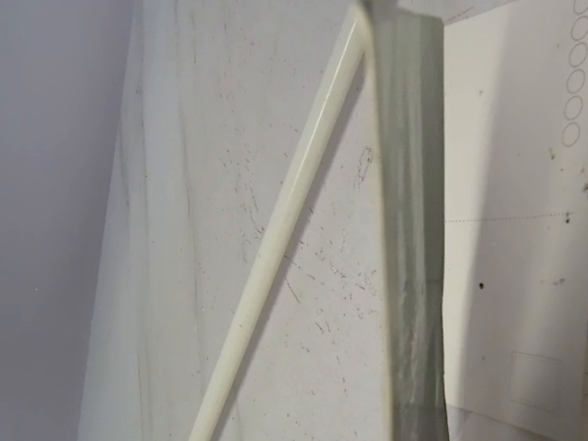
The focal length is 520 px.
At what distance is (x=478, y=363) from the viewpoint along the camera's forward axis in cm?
17.5

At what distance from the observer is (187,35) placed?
476mm

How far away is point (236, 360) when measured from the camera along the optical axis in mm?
337

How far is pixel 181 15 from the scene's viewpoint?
0.49 meters

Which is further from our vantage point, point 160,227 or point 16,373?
point 16,373

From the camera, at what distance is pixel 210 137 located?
1.362ft

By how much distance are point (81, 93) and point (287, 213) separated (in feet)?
1.32

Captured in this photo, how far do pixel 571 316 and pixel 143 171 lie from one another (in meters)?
0.45

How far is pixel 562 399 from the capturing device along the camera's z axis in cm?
14.4

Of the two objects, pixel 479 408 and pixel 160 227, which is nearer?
pixel 479 408

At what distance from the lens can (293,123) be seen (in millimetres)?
315

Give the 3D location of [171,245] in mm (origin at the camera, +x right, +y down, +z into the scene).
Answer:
(-94, 22, 455)

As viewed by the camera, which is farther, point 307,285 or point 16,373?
point 16,373

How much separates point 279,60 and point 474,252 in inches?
7.71

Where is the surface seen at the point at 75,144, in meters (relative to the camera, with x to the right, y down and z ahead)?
(-0.222, -0.070, 0.627)

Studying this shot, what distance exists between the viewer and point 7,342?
62.1 centimetres

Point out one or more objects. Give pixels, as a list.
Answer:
- green card [408, 233]

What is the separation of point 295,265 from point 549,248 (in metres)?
0.16
